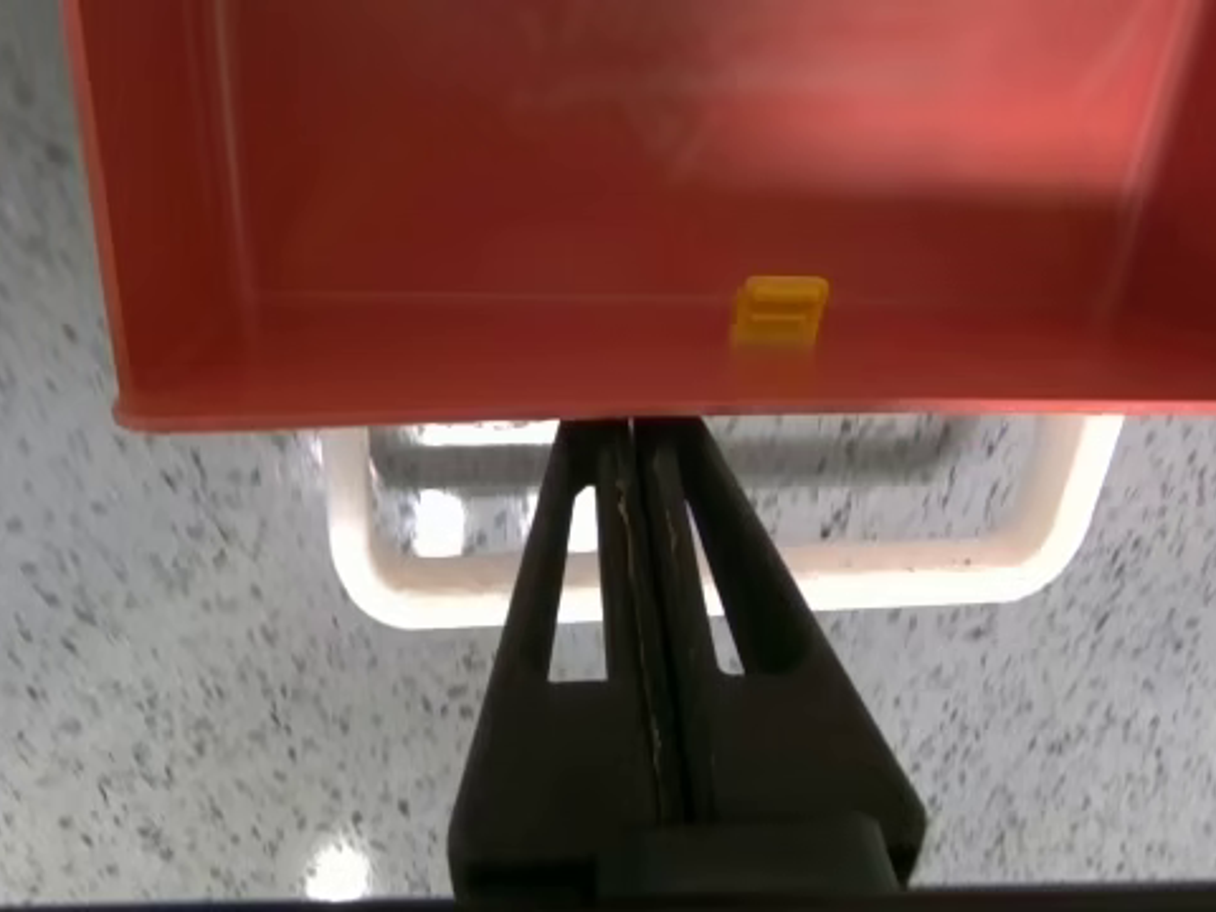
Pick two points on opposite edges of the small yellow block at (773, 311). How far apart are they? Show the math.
Physical span ≈ 1.6 cm
Endpoints: (735, 311), (824, 311)
Span in pixels = 824 - 735 = 89 px
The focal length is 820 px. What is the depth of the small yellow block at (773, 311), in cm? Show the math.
Depth = focal length × physical span / span in pixels = 820 × 1.6 / 89 = 14.7 cm
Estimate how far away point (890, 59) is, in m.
0.153
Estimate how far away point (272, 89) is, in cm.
14.5
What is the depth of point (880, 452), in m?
0.195
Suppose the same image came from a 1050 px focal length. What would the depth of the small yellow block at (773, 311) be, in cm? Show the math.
Depth = focal length × physical span / span in pixels = 1050 × 1.6 / 89 = 18.9 cm
